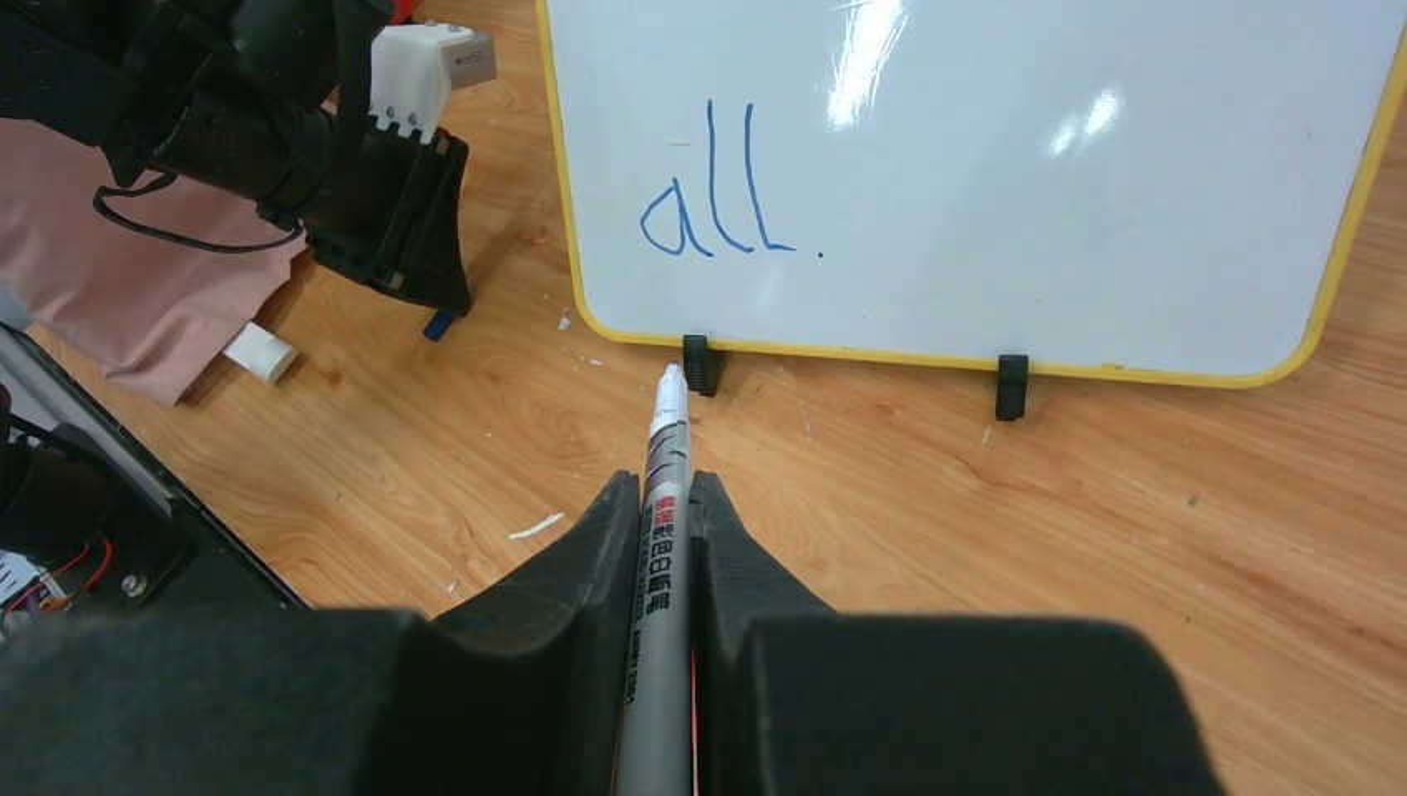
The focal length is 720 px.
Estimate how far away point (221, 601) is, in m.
0.427
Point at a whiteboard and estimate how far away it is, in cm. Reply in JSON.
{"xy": [901, 181], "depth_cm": 31.9}
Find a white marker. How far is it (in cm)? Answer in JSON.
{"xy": [652, 755], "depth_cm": 8.4}
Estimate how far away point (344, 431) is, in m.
0.468
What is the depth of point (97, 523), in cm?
45.8
